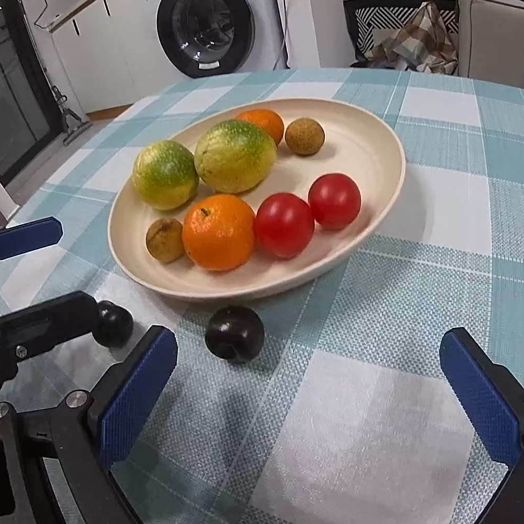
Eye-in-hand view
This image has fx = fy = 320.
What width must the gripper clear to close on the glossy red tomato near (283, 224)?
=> 2.9 cm
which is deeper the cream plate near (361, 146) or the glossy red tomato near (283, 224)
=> The cream plate
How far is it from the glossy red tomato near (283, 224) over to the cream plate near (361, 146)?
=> 10.4 cm
